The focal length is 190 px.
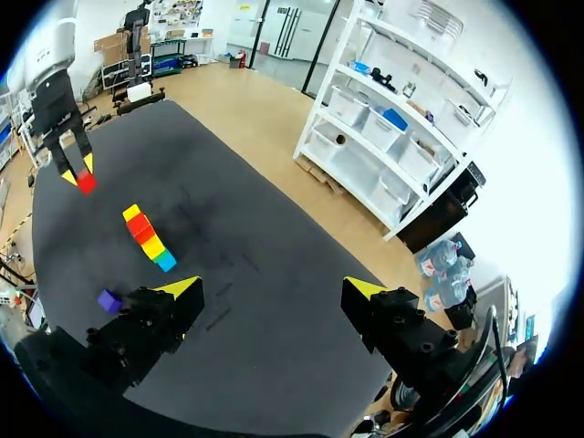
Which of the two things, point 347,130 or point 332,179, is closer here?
point 347,130

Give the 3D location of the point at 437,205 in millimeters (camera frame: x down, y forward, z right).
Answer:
(-54, 1119, 1211)

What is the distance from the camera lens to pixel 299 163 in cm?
169.4

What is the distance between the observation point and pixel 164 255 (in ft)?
0.886

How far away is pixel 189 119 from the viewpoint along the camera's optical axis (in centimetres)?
56.1

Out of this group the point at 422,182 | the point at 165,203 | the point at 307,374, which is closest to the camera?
the point at 307,374

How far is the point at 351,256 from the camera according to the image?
0.421 metres

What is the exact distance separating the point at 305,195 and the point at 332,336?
1.253 meters

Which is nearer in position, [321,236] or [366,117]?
[321,236]

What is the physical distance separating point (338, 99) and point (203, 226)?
1294 mm

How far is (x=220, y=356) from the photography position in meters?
0.240

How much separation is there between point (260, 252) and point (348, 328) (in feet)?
0.784

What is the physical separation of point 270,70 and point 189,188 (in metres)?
3.690

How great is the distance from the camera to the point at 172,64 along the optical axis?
2.154 metres

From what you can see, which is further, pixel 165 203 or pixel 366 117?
pixel 366 117

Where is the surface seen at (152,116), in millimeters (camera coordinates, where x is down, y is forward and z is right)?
(-358, 535, -471)

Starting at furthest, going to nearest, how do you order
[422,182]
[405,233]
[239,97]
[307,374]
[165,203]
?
[239,97] → [405,233] → [422,182] → [165,203] → [307,374]

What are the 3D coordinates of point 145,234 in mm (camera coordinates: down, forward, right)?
(30, 220, -187)

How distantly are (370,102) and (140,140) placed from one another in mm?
1460

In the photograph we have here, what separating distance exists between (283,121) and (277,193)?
1920 millimetres

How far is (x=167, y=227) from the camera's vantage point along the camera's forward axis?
344 millimetres

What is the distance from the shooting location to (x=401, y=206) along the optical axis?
59.61 inches

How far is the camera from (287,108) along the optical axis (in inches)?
92.61
